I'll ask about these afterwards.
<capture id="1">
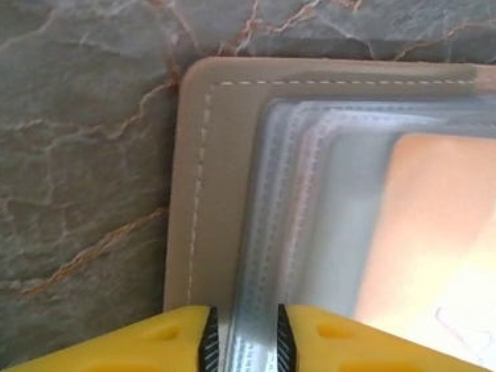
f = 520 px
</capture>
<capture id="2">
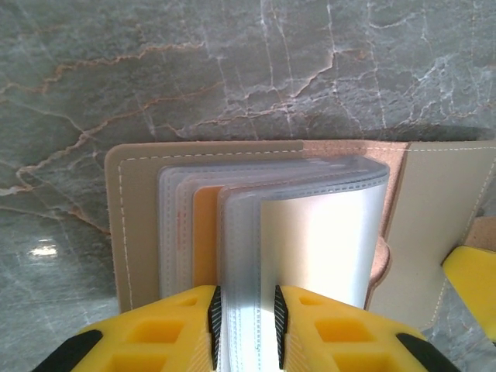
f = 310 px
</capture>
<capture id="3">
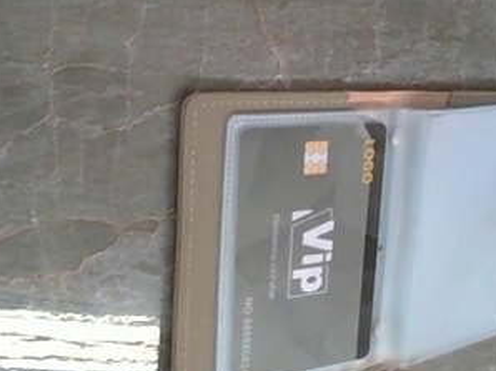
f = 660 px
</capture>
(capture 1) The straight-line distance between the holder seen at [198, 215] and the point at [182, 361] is 2.4 cm.
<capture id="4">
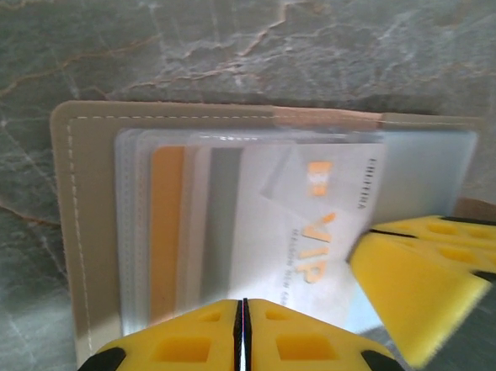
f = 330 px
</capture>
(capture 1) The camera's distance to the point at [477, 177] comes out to 9.5 cm.
